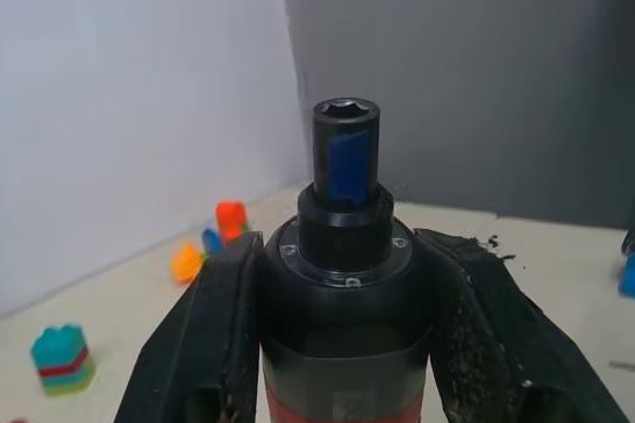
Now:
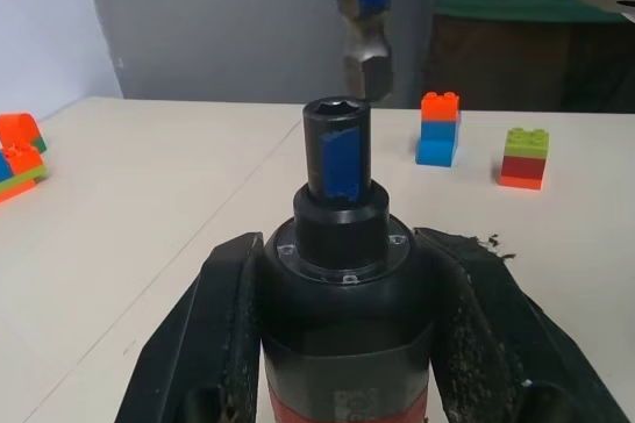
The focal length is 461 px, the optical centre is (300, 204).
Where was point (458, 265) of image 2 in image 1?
on the gripper
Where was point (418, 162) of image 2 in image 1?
[621, 291]
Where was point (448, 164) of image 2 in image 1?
out of view
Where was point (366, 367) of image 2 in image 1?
on the gripper
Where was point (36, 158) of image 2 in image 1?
hidden
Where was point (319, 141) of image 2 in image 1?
on the gripper
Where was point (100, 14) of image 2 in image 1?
[304, 117]
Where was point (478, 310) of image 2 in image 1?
on the gripper
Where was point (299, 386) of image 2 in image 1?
on the gripper
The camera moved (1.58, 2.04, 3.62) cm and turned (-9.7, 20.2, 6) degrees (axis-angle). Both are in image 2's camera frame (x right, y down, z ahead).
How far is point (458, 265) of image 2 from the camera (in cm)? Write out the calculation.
Same point in image 1: it moves with the camera, so can't triangulate
Estimated depth ≈ 7.5 cm
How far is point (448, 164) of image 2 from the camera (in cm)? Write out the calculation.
Same point in image 1: out of view, so can't triangulate
Estimated depth ≈ 42.0 cm
